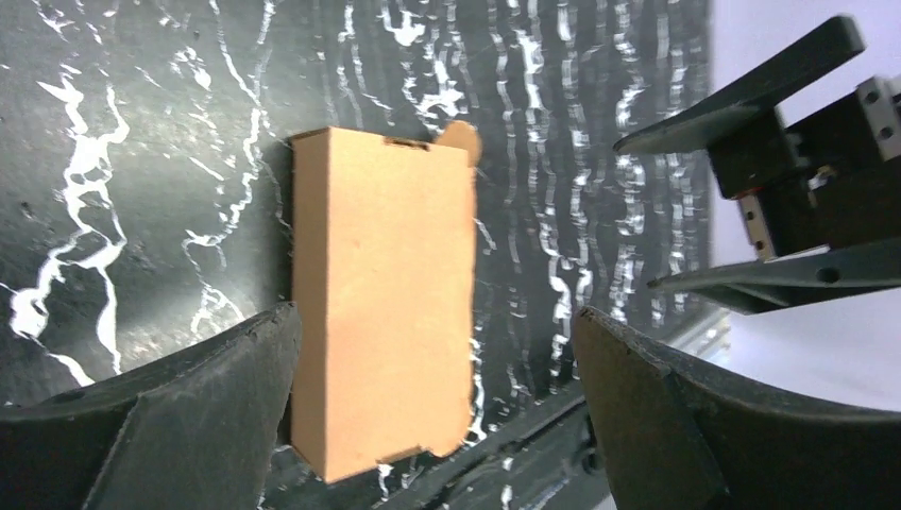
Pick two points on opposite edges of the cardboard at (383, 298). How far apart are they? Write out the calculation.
Actual size ≈ 17.7 cm
Opposite edges: (382, 461), (384, 137)
Apparent size = √((384 − 382)² + (461 − 137)²) = 324 px
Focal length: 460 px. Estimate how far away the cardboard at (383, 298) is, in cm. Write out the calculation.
Distance from the camera = focal length × actual size ÷ apparent size = 460 × 17.7 ÷ 324 = 25.1 cm
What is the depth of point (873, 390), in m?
0.60
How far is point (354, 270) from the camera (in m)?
0.23
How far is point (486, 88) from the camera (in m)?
0.35
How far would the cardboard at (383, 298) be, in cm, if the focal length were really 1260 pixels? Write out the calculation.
Distance from the camera = focal length × actual size ÷ apparent size = 1260 × 17.7 ÷ 324 = 68.8 cm
